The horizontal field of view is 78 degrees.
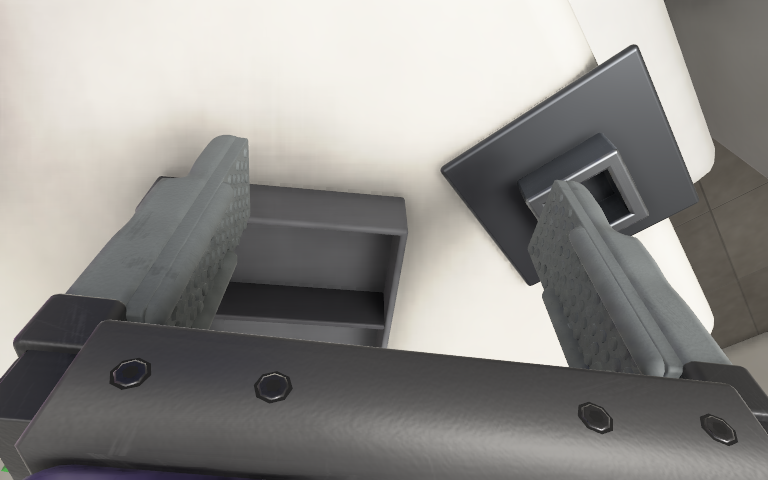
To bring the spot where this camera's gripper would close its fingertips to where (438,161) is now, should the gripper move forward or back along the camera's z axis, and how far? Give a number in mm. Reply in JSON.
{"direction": "forward", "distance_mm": 35}

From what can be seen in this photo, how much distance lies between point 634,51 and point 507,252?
0.092 meters

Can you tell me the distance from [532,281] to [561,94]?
90 mm

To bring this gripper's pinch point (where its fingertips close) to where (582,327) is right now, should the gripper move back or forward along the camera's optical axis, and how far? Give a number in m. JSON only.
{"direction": "back", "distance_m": 0.034}

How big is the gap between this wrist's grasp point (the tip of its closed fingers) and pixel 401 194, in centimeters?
4.4

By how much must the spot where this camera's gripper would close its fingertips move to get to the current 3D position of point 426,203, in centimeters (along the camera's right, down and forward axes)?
(1.3, -0.2, 4.7)

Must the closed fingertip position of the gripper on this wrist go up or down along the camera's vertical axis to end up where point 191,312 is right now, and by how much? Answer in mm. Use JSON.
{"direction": "down", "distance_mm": 30}

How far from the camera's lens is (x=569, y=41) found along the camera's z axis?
16.3 cm

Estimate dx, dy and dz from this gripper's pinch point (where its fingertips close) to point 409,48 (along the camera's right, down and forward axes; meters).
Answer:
(0.004, -0.052, 0.008)

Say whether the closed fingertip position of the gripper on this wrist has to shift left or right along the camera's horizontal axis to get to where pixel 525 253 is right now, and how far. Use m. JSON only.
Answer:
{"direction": "right", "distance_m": 0.059}

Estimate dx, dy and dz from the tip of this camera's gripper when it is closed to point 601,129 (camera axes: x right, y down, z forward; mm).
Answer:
(77, -28, 24)

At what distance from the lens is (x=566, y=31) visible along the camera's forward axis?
161mm

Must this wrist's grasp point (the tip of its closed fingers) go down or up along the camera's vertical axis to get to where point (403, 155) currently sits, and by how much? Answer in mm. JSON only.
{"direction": "up", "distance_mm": 19}

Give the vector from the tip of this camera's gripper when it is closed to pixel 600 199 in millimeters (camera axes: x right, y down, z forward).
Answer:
(85, -3, 42)

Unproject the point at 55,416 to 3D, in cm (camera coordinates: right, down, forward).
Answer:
(-3.7, 2.0, 5.3)

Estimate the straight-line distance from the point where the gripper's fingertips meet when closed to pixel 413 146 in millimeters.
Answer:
39

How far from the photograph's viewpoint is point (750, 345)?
1.495 metres

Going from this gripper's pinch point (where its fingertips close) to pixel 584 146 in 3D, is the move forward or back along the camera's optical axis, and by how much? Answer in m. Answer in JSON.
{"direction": "forward", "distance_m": 0.023}

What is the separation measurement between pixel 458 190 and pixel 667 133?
8.1cm

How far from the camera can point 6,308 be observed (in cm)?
23.1
